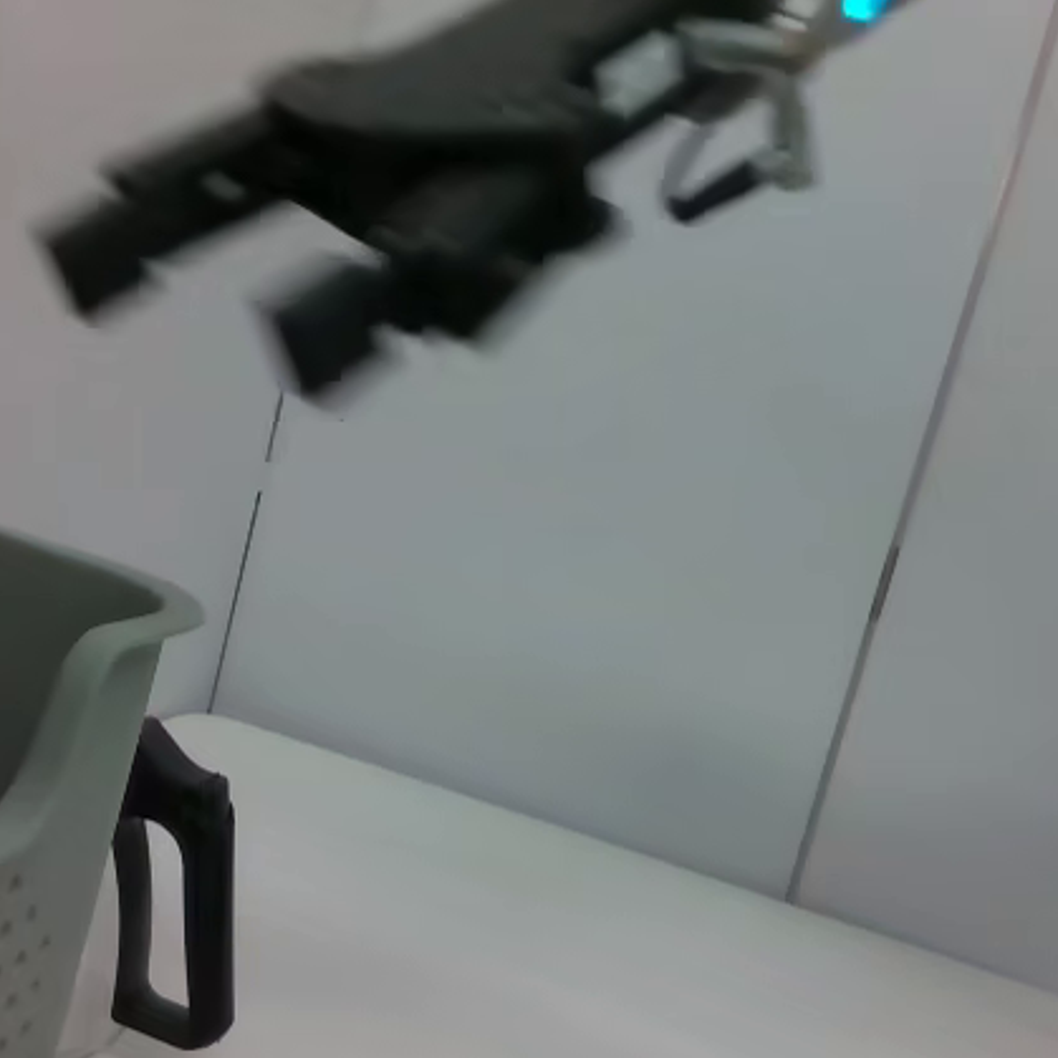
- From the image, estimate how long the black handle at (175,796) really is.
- ~104 mm
